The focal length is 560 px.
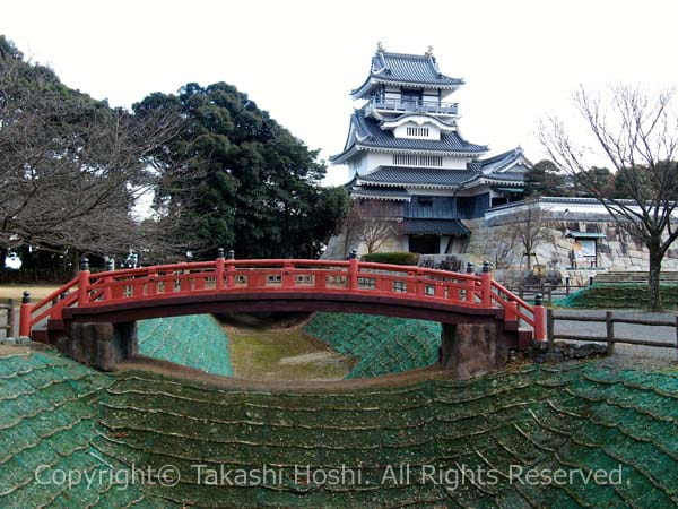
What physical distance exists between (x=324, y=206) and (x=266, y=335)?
10.6 meters

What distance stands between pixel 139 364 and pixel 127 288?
5.60 ft

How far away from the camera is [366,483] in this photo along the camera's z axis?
8789mm

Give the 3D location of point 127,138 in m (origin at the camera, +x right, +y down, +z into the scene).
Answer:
(-7.02, -3.84, 18.50)

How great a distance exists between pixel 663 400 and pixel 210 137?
2571cm

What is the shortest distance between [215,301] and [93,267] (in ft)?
89.1

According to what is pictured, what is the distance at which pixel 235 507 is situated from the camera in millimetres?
8117

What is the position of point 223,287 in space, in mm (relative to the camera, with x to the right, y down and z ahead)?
(-2445, 704, 11789)

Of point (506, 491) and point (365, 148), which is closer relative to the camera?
point (506, 491)

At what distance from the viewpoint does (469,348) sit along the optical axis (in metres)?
11.5

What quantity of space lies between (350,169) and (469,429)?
38.1 meters

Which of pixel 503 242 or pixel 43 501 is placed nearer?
pixel 43 501

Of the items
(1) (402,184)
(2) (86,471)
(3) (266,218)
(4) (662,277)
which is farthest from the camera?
(1) (402,184)

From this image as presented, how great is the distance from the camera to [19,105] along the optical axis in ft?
49.5

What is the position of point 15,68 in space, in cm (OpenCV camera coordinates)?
(-950, -546, 1639)

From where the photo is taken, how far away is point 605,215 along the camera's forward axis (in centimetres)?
3347

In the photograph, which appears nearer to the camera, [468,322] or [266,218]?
[468,322]

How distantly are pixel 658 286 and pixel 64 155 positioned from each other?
17.8 m

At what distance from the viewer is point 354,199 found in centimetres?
3819

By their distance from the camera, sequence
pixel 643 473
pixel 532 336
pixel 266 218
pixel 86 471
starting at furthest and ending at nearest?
pixel 266 218 → pixel 532 336 → pixel 86 471 → pixel 643 473

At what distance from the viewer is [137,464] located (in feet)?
28.7

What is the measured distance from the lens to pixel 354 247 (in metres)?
36.9

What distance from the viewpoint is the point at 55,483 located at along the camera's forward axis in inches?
285
